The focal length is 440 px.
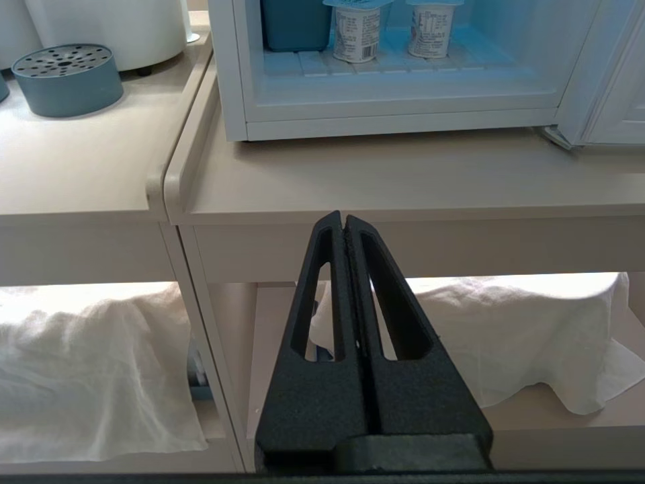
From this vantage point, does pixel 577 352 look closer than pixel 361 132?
No

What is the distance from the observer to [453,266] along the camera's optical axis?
1.529ft

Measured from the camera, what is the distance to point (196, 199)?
41.2cm

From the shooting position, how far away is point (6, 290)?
28.37 inches

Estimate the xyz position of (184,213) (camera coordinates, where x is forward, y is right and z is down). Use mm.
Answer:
(397, -126, -26)

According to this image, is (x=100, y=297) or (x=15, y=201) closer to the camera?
(x=15, y=201)

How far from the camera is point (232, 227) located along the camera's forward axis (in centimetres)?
41.3

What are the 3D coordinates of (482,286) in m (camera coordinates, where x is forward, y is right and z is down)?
(0.679, 0.240, 0.067)

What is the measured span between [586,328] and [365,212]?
0.507 metres

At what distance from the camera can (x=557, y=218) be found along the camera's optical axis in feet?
1.405

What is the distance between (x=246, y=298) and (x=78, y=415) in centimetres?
34.1

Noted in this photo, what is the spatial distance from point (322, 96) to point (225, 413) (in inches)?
19.47

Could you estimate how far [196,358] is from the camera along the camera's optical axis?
28.82 inches

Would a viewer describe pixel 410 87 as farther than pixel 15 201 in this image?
Yes

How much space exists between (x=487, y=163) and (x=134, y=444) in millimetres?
693

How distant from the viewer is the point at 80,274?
17.61 inches

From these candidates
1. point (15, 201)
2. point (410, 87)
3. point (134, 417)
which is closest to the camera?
point (15, 201)

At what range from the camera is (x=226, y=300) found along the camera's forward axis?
1.906ft

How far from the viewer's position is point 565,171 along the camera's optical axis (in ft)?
1.499

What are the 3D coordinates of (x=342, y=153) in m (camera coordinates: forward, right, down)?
(0.472, 0.020, -0.094)

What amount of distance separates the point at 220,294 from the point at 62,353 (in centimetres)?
34.1

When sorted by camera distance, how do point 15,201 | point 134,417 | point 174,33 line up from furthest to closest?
1. point 134,417
2. point 174,33
3. point 15,201

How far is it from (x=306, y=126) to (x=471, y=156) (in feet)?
0.578
